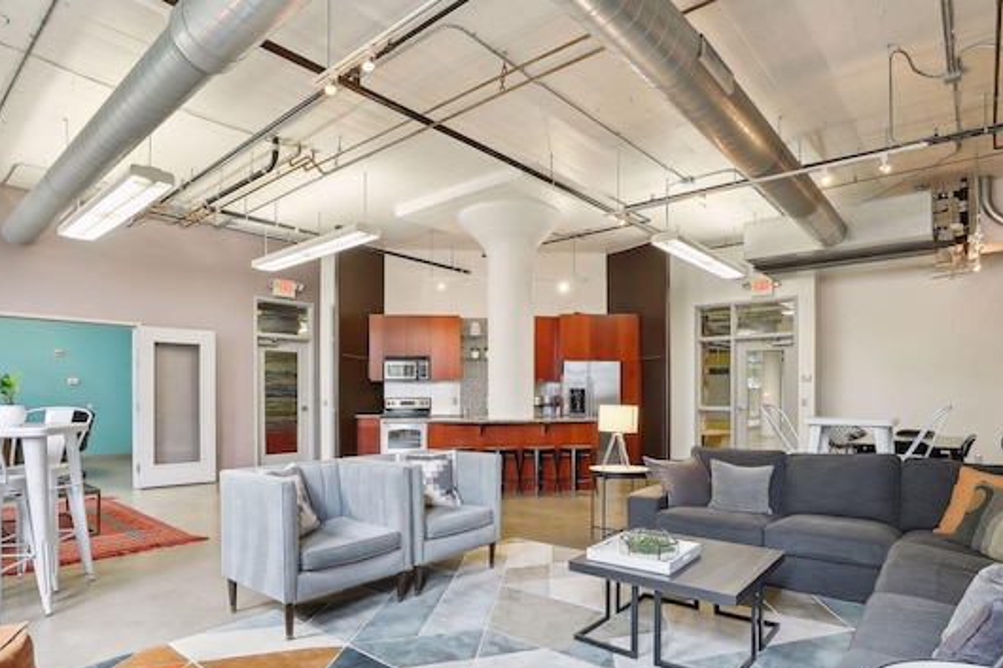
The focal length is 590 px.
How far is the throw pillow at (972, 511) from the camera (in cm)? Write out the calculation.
Endpoints: (987, 483), (959, 544)
Actual span ≈ 36.7 cm
Apparent span = √((987 - 959)² + (544 - 483)²) = 67 px
Depth = focal length · actual span / apparent span = 590 · 36.7 / 67 = 323.2 cm
